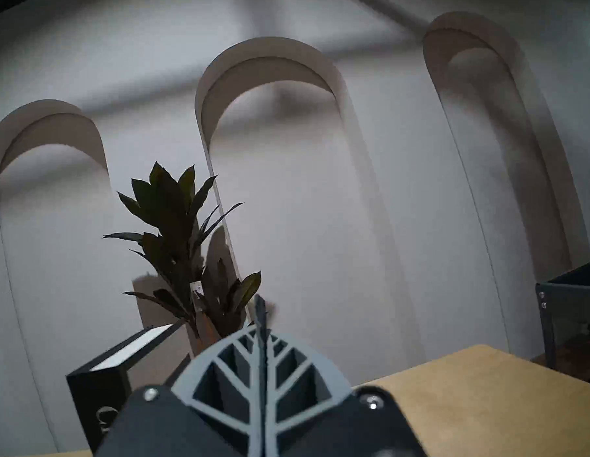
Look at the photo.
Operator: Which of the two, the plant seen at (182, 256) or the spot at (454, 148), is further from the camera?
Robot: spot at (454, 148)
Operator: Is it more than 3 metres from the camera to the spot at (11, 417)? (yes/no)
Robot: No.
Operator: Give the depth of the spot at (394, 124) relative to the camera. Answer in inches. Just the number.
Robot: 65.4
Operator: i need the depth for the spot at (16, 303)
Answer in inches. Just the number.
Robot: 58.7
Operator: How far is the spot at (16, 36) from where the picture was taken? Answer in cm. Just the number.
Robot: 146.7
